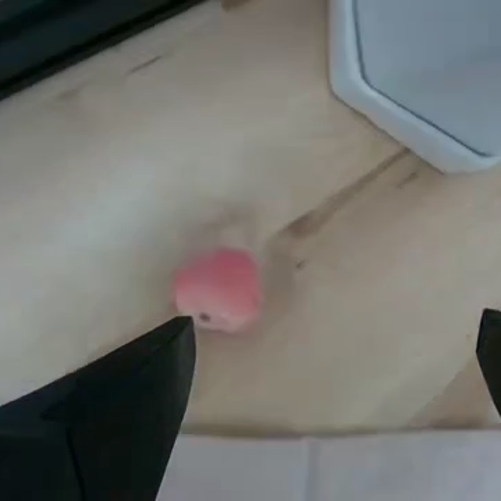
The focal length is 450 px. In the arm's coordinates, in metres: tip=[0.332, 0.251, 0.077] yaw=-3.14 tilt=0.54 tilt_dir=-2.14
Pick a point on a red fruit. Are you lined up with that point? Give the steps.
Red fruit: at (219, 294)
Where the gripper would land: (258, 319)
Gap right in the image ≈ -0.020 m
Gap up in the image ≈ 0.010 m
Image right, in the arm's axes = (cos(yaw), sin(yaw)) = (cos(-3.14), sin(-3.14)) = (-1.000, -0.002)
Image up, in the arm's axes = (-sin(yaw), cos(yaw)) = (0.002, -1.000)
Move = gap right × image right + gap up × image up = -0.020 × (-1.000, -0.002) + 0.010 × (0.002, -1.000) = (0.020, -0.010) m
Goal = tip + move = (0.332, 0.251) + (0.020, -0.010) = (0.352, 0.241) m
Distance to move = √(0.020² + (-0.010)²) = 0.022 m
Lined up (within 0.02 m)? 0.022 ≥ 0.02, so no
